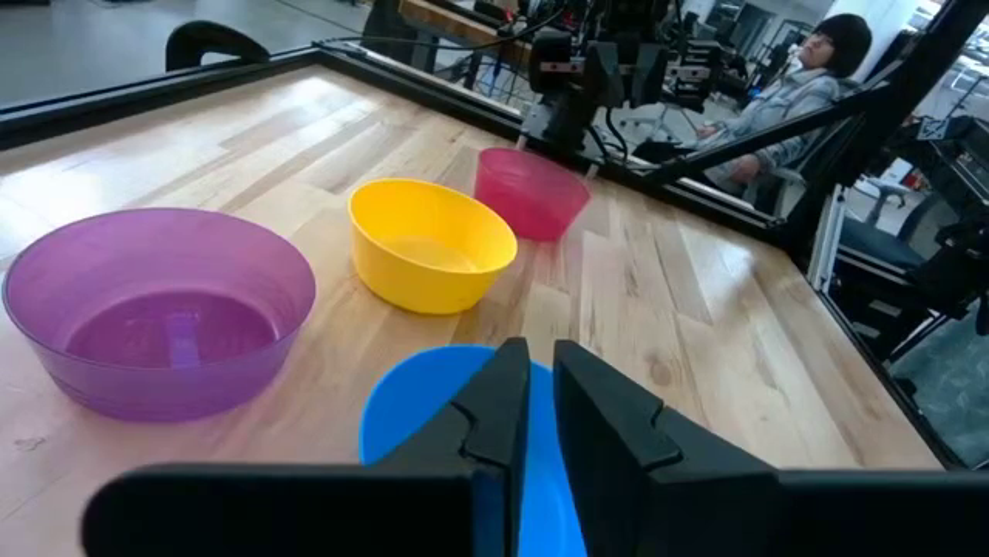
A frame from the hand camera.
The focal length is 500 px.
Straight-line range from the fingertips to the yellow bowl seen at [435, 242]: 305 mm.
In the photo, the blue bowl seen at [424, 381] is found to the left of the gripper.
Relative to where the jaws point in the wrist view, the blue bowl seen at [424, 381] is 67 mm down.
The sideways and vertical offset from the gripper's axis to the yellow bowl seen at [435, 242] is 62 mm left and 50 mm down.
